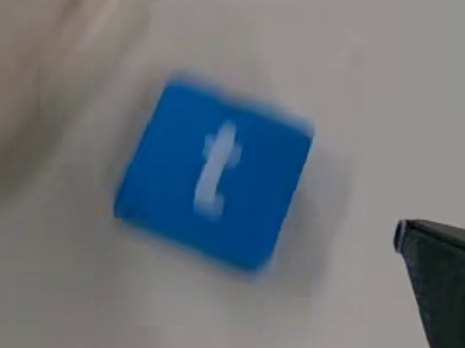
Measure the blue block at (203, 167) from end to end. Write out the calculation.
Real size ≈ 3.5 cm
Endpoints: (141, 141), (289, 203)
Size in pixels = √((289 − 141)² + (203 − 141)²) = 160 px
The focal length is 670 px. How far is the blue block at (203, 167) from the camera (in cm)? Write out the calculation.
Depth = focal length × real size / size in pixels = 670 × 3.5 / 160 = 14.7 cm
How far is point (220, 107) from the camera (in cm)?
15.2
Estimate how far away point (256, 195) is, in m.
0.146
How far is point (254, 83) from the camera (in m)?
0.174
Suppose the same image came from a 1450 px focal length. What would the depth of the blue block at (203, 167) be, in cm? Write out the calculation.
Depth = focal length × real size / size in pixels = 1450 × 3.5 / 160 = 31.7 cm
